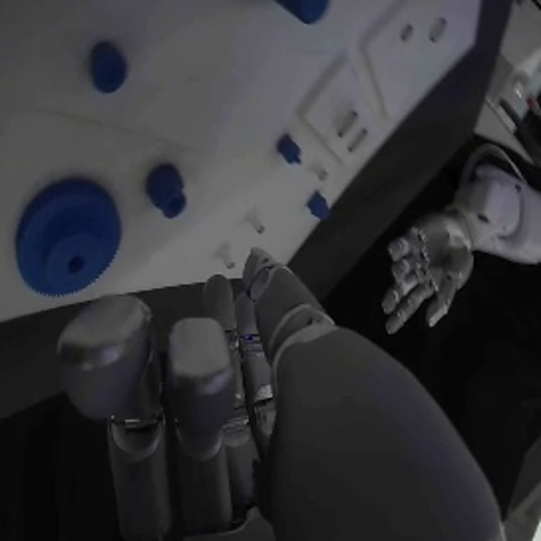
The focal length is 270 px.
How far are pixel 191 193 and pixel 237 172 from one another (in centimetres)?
4.0

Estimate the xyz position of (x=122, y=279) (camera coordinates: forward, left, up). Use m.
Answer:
(0.202, 0.119, -0.001)

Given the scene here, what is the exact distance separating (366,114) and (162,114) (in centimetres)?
20.0

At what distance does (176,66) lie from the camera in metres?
0.116

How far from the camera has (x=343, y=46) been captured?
18.3 centimetres

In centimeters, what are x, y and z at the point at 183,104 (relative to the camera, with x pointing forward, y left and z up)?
(13.2, 4.6, 7.0)

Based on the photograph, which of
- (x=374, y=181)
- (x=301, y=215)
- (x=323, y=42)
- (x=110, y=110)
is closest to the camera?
(x=110, y=110)

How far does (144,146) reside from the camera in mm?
148

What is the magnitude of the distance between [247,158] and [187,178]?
5.1 centimetres

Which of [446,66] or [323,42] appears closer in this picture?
[323,42]

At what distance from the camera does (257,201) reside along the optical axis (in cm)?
26.0

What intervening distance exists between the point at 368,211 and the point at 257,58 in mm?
406

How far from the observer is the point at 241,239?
287 mm

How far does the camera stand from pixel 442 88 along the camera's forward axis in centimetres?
30.7

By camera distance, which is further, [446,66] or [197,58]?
[446,66]

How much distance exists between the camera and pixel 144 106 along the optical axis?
0.119m

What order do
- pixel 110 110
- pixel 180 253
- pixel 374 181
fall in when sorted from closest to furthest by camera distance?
1. pixel 110 110
2. pixel 180 253
3. pixel 374 181

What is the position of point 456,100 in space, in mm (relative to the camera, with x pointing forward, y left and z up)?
(360, -295, 251)

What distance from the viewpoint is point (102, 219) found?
0.142 m

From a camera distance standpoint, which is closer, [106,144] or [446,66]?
[106,144]

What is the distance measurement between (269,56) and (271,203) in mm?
132

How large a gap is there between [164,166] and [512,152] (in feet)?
5.457

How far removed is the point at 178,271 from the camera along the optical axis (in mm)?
248
